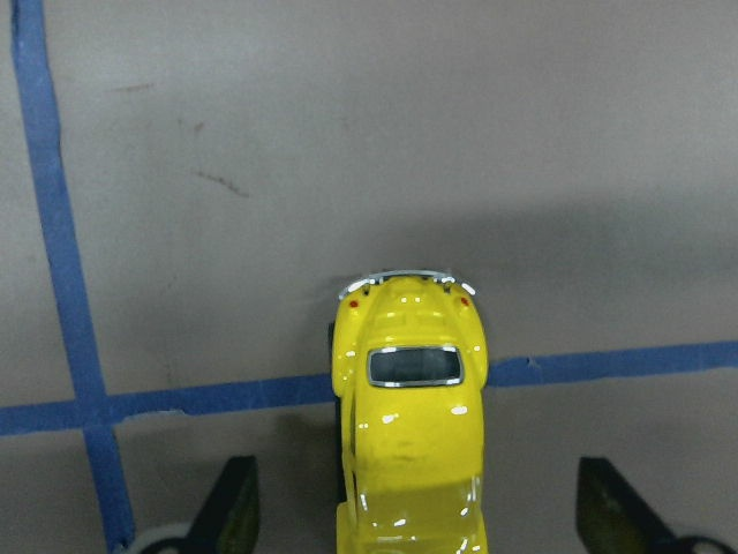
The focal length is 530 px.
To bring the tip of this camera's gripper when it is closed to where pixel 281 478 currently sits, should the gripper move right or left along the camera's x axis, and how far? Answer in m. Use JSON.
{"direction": "left", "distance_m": 0.044}

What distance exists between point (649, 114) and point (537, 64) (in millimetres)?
40

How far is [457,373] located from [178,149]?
0.356 ft

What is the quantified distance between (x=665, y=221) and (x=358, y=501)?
13.1 centimetres

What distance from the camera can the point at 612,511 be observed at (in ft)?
0.41

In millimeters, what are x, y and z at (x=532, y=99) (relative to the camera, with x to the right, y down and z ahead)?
(50, -55, 167)

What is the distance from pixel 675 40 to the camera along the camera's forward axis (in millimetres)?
166

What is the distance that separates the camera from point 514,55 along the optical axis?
0.541 ft

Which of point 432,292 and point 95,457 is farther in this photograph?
point 95,457

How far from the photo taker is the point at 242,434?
0.593 ft

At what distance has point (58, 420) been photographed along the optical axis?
0.18 meters

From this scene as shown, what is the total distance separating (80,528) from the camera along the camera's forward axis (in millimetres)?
184

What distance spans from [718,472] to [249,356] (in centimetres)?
17.1

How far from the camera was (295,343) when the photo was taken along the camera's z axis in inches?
6.96

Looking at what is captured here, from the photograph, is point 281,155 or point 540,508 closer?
point 281,155

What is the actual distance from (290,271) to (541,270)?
8.2cm

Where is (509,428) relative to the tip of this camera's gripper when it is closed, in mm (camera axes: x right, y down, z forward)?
(35, -6, 23)

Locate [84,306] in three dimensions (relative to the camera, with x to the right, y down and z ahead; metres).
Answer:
(-0.093, 0.010, 0.172)

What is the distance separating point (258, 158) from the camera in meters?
0.17

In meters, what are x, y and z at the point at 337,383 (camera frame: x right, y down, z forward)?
(-0.011, 0.031, 0.155)

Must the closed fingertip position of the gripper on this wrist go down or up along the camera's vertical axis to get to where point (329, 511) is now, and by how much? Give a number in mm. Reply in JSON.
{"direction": "down", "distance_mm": 24}

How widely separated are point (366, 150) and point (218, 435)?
0.351 ft

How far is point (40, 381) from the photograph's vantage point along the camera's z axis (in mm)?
175

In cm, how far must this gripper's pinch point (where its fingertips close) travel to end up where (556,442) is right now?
5.7
